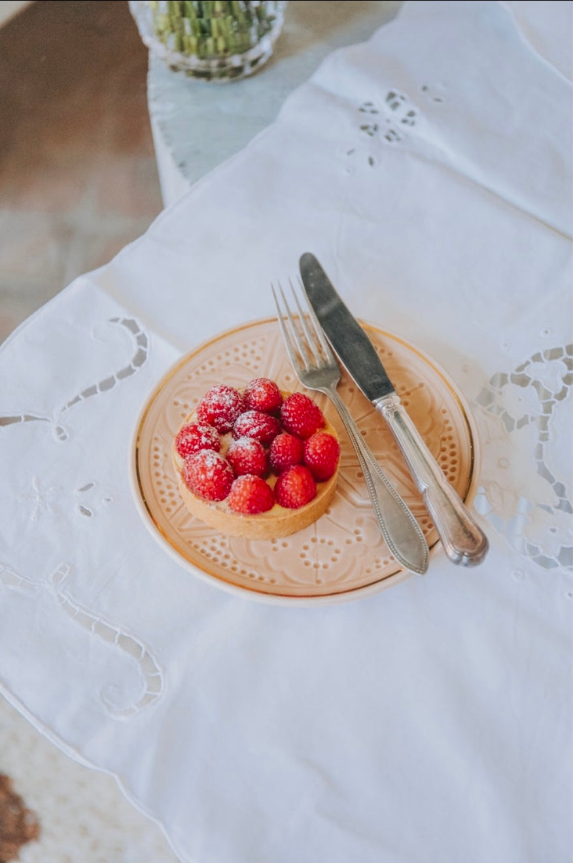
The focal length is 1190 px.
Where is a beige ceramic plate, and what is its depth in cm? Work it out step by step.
Position in the image: (350, 513)
Opposite edges: (135, 492), (475, 451)
Apparent size = sqrt((475 - 135)**2 + (492 - 451)**2) = 342 px
Real size ~ 19.3 cm
Distance from the camera = focal length * real size / apparent size = 1190 * 19.3 / 342 = 67.2 cm
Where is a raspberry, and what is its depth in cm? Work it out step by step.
Position in the image: (208, 475)
Opposite edges: (190, 456), (226, 495)
Apparent size = sqrt((226 - 190)**2 + (495 - 456)**2) = 53 px
Real size ~ 2.9 cm
Distance from the camera = focal length * real size / apparent size = 1190 * 2.9 / 53 = 65.1 cm
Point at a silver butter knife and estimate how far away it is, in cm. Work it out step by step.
Position in the image: (396, 418)
Opposite edges: (303, 255), (479, 562)
Apparent size = sqrt((479 - 303)**2 + (562 - 255)**2) = 354 px
Real size ~ 20.4 cm
Distance from the camera = focal length * real size / apparent size = 1190 * 20.4 / 354 = 68.6 cm
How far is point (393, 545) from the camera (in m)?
0.631
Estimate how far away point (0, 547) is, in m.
0.672
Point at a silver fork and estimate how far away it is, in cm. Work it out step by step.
Position in the image: (328, 381)
Opposite edges: (278, 285), (421, 572)
Apparent size = sqrt((421 - 278)**2 + (572 - 285)**2) = 321 px
Real size ~ 18.0 cm
Distance from the camera = focal length * real size / apparent size = 1190 * 18.0 / 321 = 66.7 cm
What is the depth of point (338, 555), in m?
0.644
